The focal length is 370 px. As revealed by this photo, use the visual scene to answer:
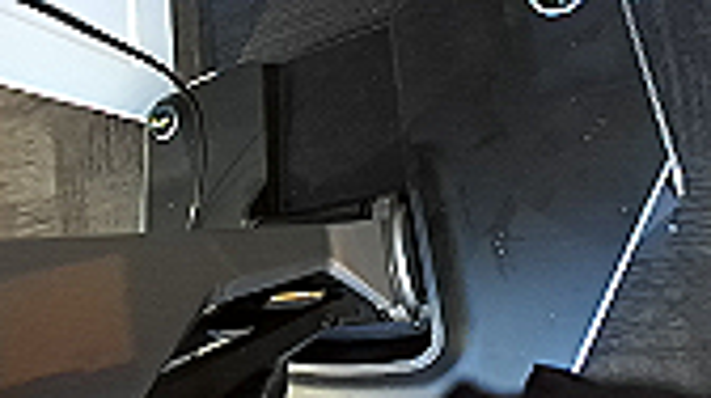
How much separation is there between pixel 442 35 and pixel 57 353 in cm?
44.5

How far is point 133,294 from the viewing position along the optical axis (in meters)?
0.118

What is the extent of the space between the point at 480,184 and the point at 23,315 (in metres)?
0.369

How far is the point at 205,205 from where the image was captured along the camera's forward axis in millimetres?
523

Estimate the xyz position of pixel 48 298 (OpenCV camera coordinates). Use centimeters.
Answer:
(-7.9, 2.6, 9.8)

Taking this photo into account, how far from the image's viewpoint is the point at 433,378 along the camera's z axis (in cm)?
37.0

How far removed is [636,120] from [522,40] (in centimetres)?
13.6

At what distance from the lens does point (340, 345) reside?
0.444 metres

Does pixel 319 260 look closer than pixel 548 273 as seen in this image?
Yes

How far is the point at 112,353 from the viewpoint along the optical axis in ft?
0.356

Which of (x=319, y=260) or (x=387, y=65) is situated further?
(x=387, y=65)

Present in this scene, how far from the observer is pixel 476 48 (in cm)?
40.8

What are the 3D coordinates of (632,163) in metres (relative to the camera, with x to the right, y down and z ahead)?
(0.264, -0.036, 0.337)

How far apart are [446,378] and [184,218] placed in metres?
0.404

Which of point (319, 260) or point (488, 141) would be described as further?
point (488, 141)

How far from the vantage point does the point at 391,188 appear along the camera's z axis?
0.444 meters

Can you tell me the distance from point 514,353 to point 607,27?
32.9 centimetres

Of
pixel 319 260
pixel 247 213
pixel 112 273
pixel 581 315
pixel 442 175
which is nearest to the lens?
pixel 112 273

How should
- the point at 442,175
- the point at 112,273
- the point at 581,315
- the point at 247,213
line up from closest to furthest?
1. the point at 112,273
2. the point at 581,315
3. the point at 442,175
4. the point at 247,213

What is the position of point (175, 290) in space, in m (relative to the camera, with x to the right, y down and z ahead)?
(-0.061, 0.031, 0.132)

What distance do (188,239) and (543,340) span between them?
336 millimetres

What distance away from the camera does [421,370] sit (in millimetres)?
375

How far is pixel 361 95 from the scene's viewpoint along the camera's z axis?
1.621ft
